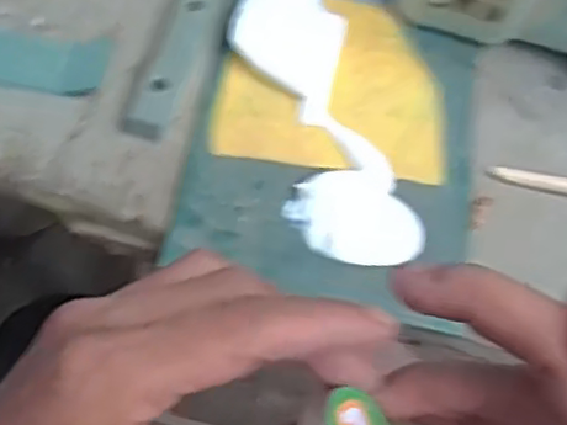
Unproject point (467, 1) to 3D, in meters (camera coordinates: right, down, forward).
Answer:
(0.099, -0.116, 0.445)

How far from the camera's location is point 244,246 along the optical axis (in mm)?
376

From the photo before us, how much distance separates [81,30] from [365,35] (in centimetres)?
16.8

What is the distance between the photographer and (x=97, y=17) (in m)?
0.435

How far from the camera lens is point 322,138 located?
41.7 cm

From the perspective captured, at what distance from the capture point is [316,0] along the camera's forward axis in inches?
17.38

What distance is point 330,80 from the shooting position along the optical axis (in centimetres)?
43.2

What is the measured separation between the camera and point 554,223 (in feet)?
1.375

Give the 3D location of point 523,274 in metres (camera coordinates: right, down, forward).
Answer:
(0.114, 0.029, 0.401)

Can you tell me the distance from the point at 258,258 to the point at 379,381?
136mm

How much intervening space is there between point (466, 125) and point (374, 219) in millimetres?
87

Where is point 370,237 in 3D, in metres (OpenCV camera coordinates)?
(0.041, 0.012, 0.388)

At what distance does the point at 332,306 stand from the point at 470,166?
234 millimetres

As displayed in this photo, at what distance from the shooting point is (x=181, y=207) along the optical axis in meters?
0.388

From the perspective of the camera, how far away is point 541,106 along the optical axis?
0.462 m

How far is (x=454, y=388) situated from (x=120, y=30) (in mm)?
286

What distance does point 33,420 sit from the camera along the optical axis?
0.195 meters

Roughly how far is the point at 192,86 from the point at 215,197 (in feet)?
0.222
